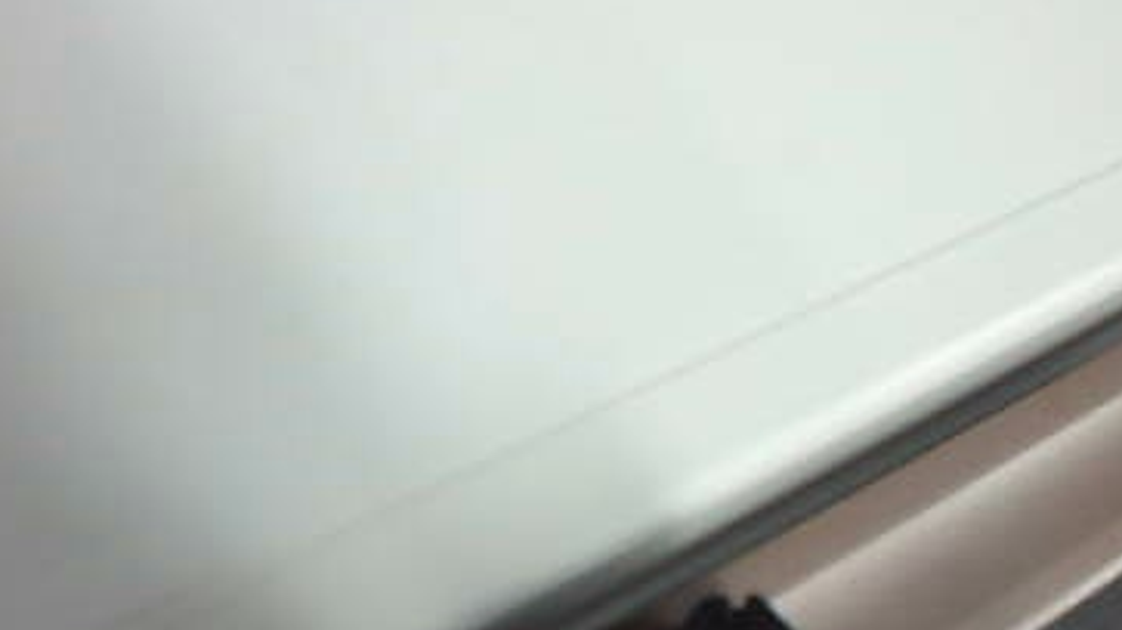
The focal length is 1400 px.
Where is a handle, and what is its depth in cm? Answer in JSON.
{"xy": [1080, 489], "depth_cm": 15.9}
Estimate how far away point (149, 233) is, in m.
0.12
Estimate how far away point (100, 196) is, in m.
0.12
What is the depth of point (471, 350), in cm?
12.7
